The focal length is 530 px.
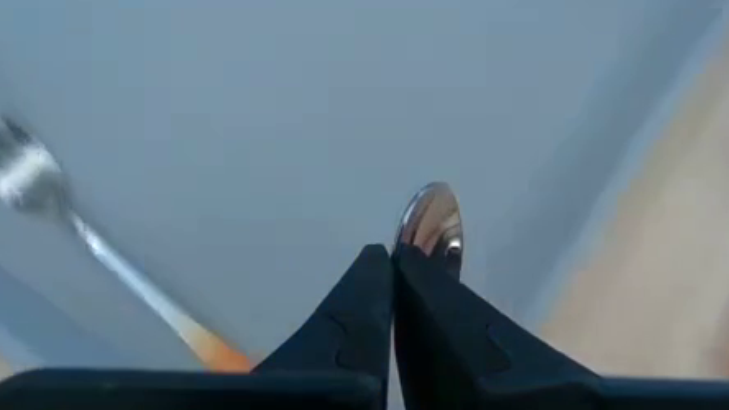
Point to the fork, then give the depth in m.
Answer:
(17, 173), 0.214 m

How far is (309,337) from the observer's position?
6.8 cm

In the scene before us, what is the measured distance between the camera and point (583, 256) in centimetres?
29.2

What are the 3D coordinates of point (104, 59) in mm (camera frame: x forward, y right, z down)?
(227, -116, -65)

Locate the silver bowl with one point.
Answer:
(432, 215)

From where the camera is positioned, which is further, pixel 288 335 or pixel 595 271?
pixel 595 271

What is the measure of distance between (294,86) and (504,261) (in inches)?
5.42

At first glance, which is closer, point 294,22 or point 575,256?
point 294,22

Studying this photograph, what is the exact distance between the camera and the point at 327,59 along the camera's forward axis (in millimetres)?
256

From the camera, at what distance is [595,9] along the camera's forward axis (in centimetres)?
30.2

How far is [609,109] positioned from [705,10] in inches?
3.61

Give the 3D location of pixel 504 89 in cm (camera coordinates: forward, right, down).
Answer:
(28.3, 7.4, -6.2)

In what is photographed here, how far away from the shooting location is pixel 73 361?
0.211m

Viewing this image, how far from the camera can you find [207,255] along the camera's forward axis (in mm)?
236

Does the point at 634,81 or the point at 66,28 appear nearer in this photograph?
the point at 66,28

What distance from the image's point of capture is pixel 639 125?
29.8 centimetres

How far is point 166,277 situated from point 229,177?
0.052 meters

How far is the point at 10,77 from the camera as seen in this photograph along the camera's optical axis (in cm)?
21.6

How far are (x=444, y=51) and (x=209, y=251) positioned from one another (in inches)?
6.07
